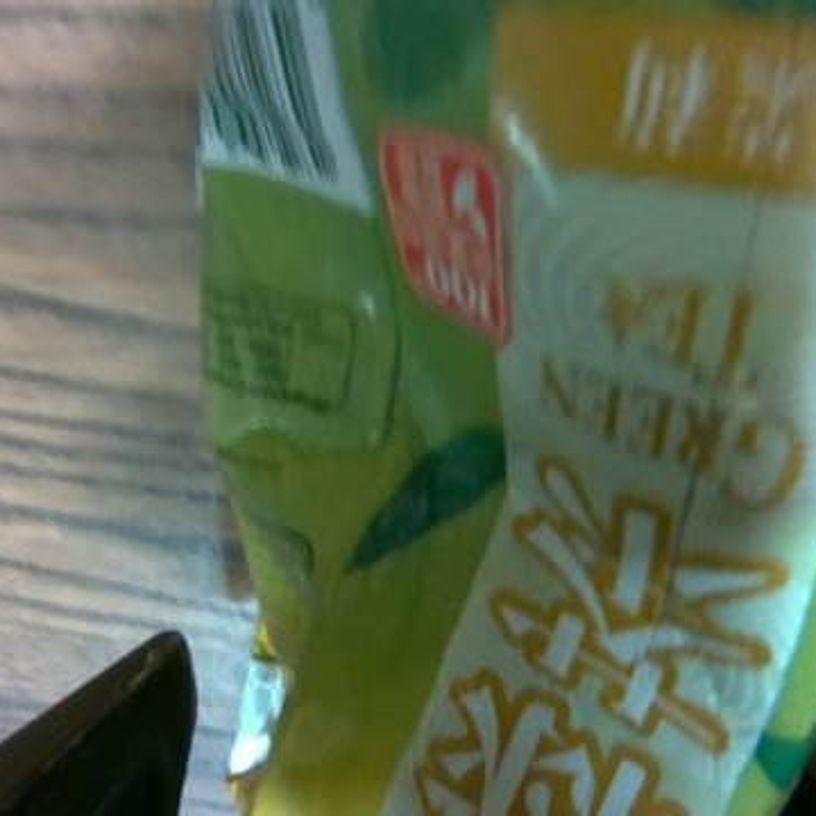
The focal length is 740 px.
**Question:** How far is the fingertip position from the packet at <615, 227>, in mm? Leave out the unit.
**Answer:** 63

